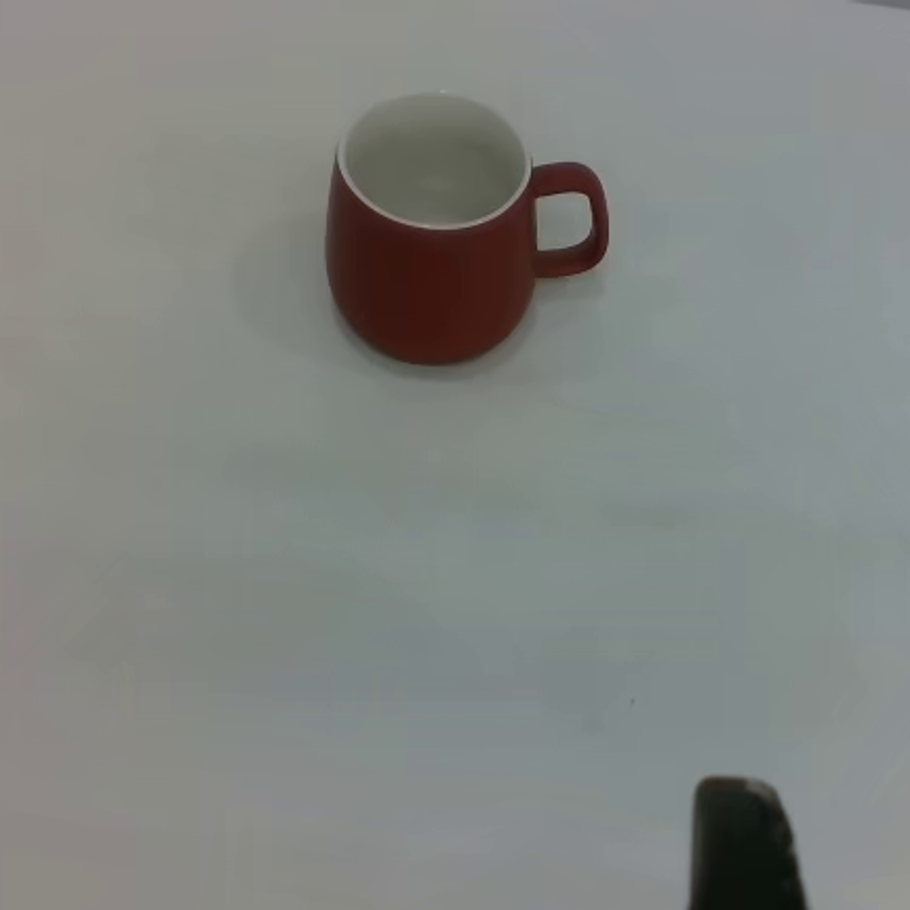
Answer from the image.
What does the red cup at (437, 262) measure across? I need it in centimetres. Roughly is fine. 10cm
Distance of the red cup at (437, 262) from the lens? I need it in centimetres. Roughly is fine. 52cm
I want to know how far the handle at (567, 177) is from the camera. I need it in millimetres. 569mm
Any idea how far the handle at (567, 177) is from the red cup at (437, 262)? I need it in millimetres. 87mm
